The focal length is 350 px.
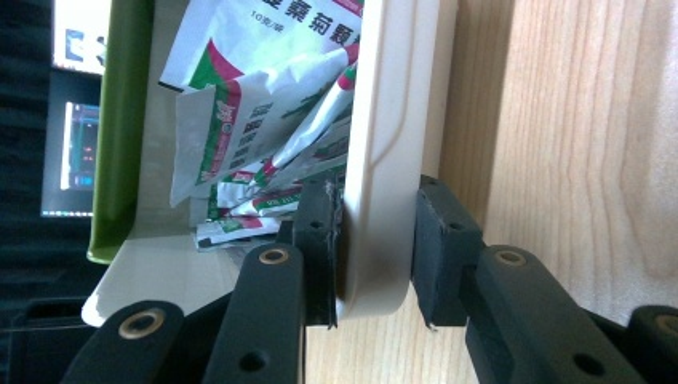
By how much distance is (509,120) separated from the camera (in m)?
0.118

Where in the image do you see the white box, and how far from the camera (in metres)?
(390,144), 0.089 metres

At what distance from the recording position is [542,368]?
0.155 ft

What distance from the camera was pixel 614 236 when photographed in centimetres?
8.8

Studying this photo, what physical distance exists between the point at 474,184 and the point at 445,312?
0.065 metres

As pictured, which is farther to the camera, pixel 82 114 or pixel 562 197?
pixel 82 114

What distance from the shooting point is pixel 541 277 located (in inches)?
2.52

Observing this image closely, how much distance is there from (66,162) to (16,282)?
65.0 cm

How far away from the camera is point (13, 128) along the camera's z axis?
1.552 meters

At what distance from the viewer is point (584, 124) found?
0.096 m

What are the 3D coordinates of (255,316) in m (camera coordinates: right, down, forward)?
(-0.014, 0.020, 0.056)

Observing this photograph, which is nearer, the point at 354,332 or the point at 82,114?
the point at 354,332

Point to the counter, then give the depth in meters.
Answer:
(582, 144), 0.096 meters

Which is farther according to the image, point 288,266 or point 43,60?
point 43,60

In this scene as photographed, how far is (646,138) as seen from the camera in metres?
0.083

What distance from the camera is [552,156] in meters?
0.103

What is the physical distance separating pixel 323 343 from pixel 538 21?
0.216 meters

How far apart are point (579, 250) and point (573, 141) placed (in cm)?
3.1

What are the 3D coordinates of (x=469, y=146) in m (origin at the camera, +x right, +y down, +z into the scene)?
(0.050, -0.018, 0.133)

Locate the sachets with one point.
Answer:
[255, 120]
